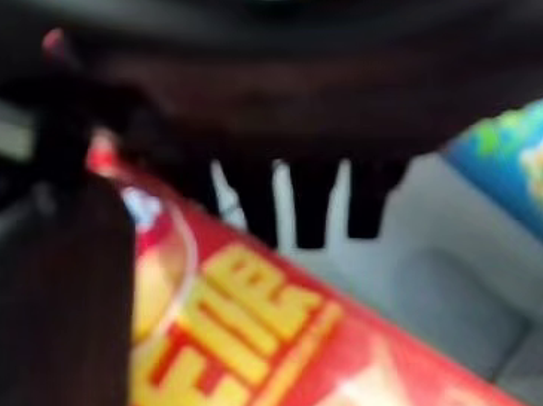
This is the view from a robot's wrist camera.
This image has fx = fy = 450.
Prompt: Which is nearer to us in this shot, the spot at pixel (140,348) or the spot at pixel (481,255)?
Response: spot at pixel (140,348)

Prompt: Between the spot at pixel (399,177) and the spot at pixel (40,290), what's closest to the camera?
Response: spot at pixel (40,290)

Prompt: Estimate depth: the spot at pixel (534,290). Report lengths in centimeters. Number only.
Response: 31

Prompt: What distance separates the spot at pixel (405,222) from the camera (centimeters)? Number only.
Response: 34

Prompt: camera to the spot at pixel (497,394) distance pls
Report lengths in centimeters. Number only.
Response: 9

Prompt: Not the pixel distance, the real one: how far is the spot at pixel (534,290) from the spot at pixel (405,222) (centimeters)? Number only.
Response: 10

